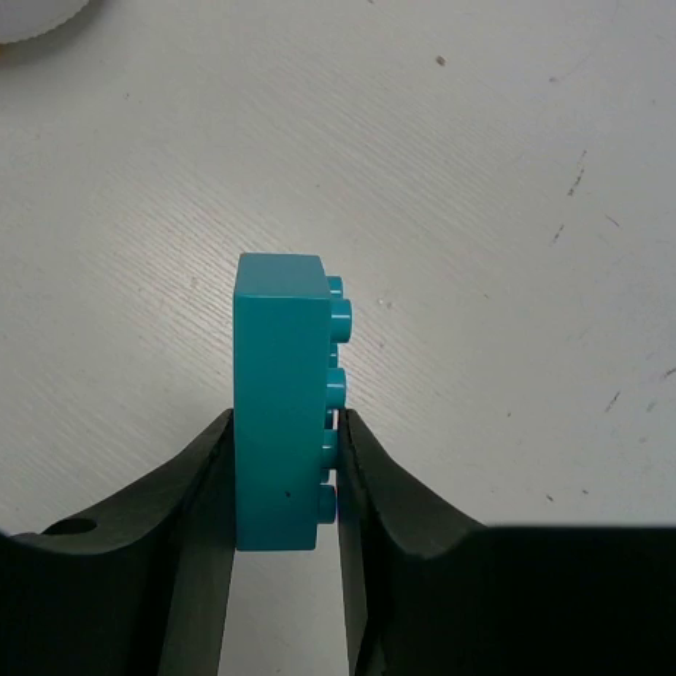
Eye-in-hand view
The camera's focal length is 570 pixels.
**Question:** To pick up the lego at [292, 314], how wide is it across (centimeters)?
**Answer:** 2.4 cm

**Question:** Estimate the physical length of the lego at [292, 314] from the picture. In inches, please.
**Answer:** 2.7 in

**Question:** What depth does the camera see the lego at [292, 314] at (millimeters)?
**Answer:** 111 mm

